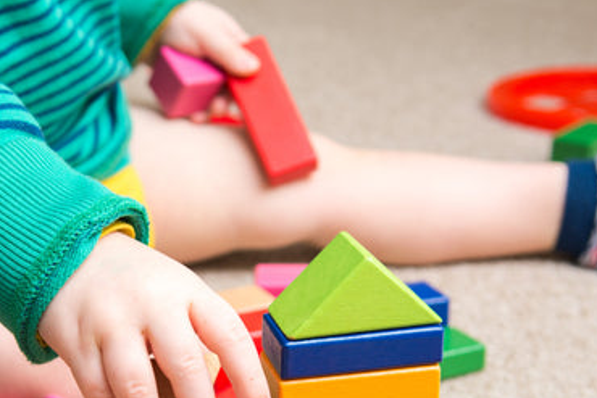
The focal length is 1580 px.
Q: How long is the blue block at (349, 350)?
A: 6.3 centimetres.
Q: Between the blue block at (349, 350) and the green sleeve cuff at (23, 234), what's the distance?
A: 12.5 centimetres.
